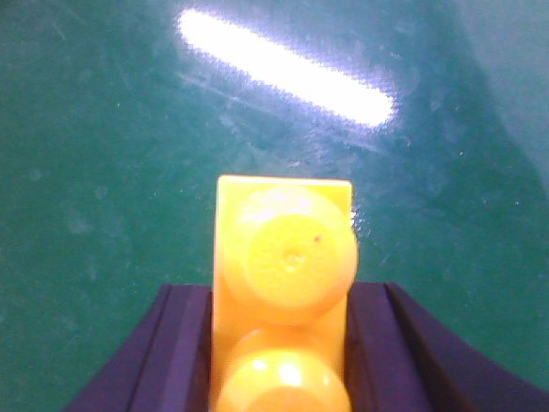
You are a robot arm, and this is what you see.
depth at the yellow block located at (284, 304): 9.1 centimetres
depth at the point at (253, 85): 33.4 centimetres
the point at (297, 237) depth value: 9.2 centimetres
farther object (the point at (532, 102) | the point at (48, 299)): the point at (532, 102)
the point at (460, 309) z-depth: 30.0 centimetres
